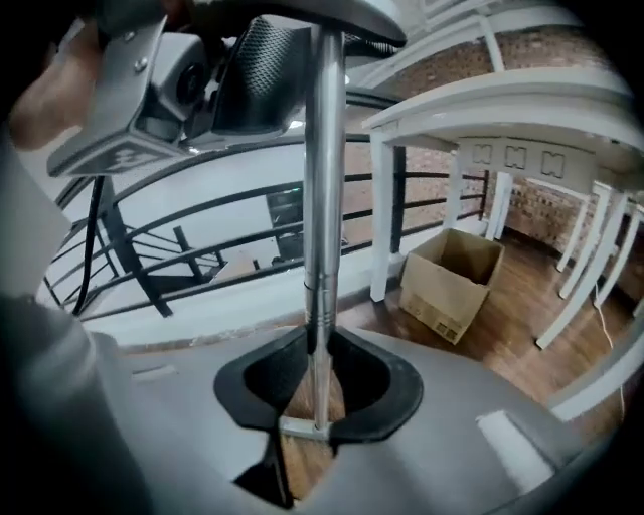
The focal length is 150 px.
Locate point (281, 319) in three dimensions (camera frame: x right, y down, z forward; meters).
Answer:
(-0.222, 0.342, 0.753)

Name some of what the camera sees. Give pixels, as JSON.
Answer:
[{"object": "cardboard box", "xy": [453, 272]}]

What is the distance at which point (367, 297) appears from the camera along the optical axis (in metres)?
0.781

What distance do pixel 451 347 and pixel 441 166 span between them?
2253 mm

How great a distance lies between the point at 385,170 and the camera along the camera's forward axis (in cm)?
43.2

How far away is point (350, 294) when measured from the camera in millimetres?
834

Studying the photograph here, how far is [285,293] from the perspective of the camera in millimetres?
793

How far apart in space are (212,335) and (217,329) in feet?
0.140

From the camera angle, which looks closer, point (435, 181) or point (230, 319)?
point (230, 319)

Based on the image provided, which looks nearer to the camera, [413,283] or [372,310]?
[413,283]

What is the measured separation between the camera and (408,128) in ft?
0.977

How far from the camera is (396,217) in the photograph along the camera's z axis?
2.613 feet

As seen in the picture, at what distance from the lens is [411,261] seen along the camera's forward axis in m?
0.527

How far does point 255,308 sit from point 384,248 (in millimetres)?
688

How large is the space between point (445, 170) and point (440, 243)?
1737mm

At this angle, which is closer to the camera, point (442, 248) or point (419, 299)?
point (419, 299)

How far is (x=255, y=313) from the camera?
72.9cm

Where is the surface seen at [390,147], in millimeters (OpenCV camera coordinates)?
(216, -343, 402)
